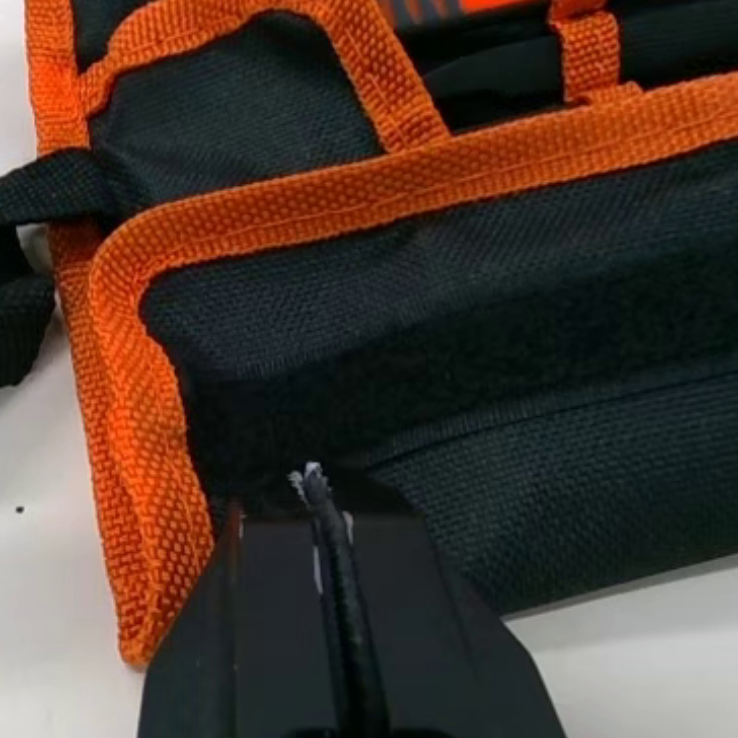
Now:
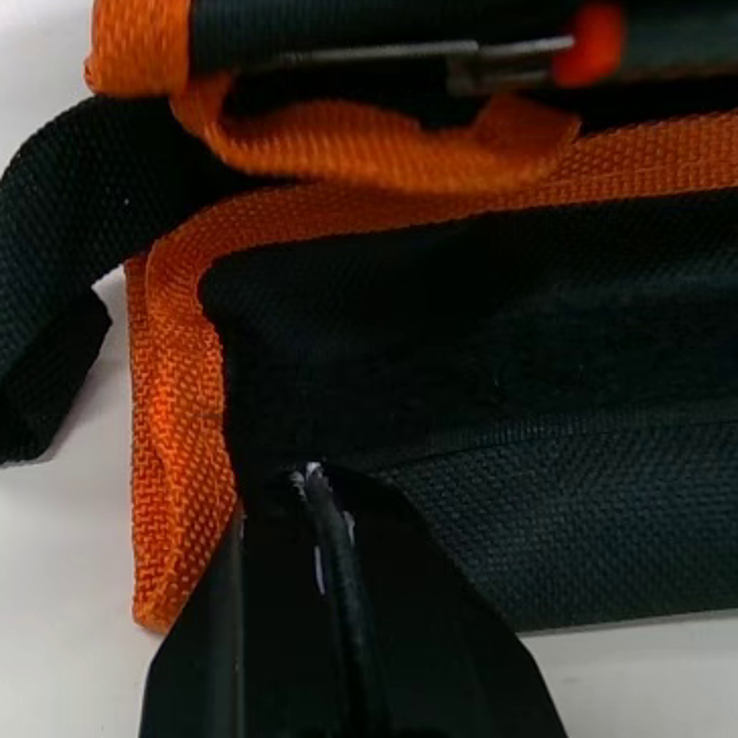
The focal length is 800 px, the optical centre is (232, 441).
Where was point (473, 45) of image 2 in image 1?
moved
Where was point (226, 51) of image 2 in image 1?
moved
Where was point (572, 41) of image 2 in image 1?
moved
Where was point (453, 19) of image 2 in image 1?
moved
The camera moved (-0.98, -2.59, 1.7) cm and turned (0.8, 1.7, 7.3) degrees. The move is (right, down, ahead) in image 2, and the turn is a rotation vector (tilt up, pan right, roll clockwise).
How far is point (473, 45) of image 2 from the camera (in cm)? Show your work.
Match in image 1: it moved, so can't triangulate
Depth ≈ 7.5 cm
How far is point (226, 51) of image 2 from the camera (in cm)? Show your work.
Match in image 1: it moved, so can't triangulate
Depth ≈ 7.2 cm
